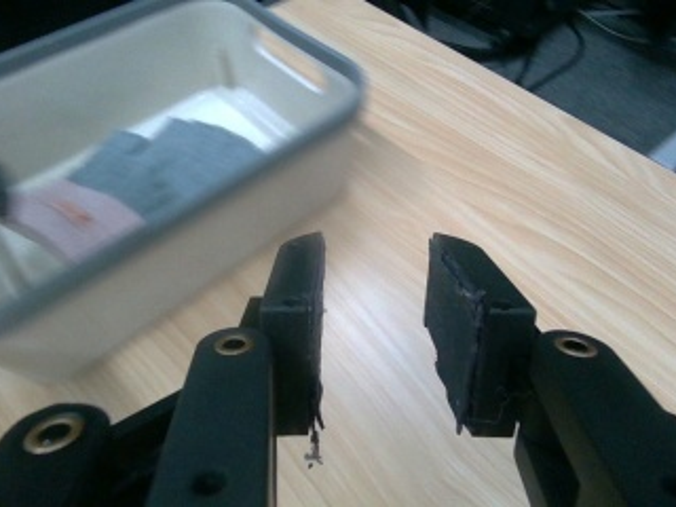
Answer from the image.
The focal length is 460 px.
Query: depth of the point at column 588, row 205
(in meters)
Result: 0.335 m
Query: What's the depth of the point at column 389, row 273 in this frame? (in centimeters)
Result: 30.3 cm
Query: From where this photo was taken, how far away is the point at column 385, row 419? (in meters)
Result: 0.250 m
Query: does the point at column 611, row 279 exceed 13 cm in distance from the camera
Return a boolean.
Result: true
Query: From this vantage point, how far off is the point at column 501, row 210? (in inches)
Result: 13.1 in
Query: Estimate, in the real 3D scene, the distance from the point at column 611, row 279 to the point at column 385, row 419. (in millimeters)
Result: 176 mm
